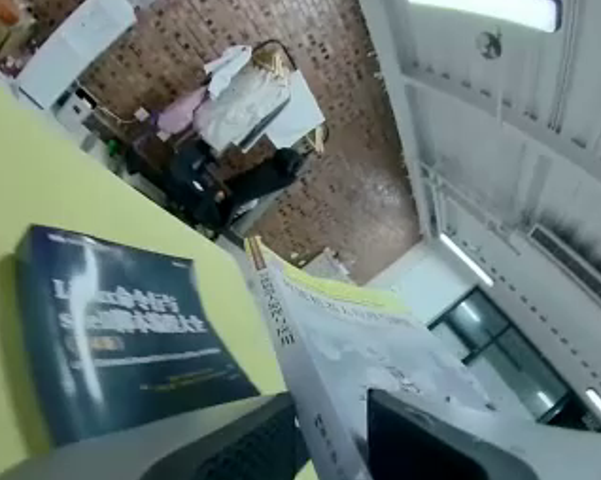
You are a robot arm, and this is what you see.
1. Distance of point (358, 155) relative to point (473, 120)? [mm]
1387
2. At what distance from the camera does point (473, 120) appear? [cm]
262.1
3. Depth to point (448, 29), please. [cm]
208.7
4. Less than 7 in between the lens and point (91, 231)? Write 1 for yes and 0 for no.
0
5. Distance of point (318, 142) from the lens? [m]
2.475
